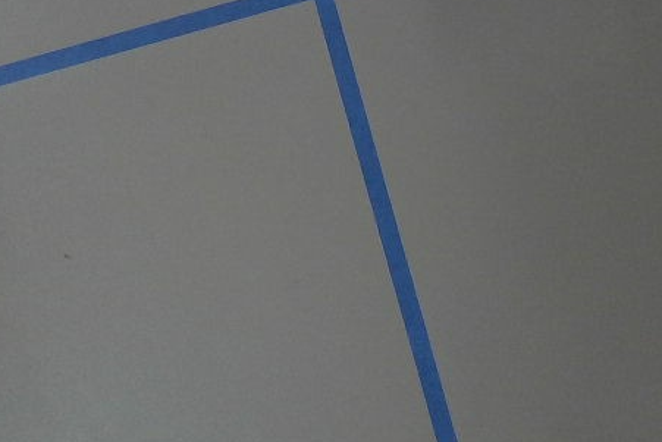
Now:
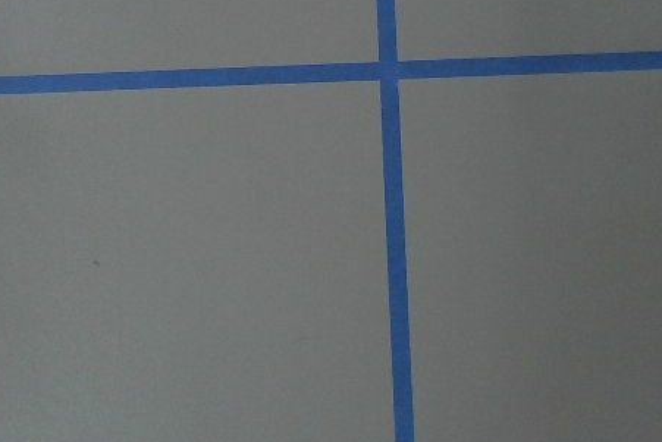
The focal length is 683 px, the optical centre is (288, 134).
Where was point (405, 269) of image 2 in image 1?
[385, 186]
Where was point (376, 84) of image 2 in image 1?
[311, 3]
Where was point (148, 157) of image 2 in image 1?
[94, 135]
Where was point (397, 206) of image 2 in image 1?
[361, 124]
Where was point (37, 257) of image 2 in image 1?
[4, 266]
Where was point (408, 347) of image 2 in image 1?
[406, 263]
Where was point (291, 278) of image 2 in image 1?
[271, 223]
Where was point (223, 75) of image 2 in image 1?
[151, 32]
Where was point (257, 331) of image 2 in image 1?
[249, 285]
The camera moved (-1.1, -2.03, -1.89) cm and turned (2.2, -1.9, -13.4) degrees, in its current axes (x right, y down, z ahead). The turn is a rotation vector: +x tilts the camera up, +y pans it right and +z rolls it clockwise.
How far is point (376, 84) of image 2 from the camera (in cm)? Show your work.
Match in image 1: (311, 3)
Lens distortion: small
With the camera's turn undone = (311, 3) rotated by (-2.2, 1.9, 13.4) degrees = (360, 41)
Disparity in y = 41 − 84 = -43 px
Pixels from centre = 41 − 134 = -93 px
Depth = (focal length × move down − pixels from centre × move ahead) / disparity = (683 × (-2.03) − (-93) × (-1.89)) / (-43) = (-1386.49 − 175.77) / (-43) = -1562.26 / (-43) = 36.3 cm
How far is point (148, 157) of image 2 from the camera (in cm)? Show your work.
Match in image 1: (94, 135)
Lens distortion: small
With the camera's turn undone = (94, 135) rotated by (-2.2, 1.9, 13.4) degrees = (120, 119)
Disparity in y = 119 − 157 = -38 px
Pixels from centre = 119 − 134 = -15 px
Depth = (focal length × move down − pixels from centre × move ahead) / disparity = (683 × (-2.03) − (-15) × (-1.89)) / (-38) = (-1386.49 − 28.35) / (-38) = -1414.84 / (-38) = 37.2 cm
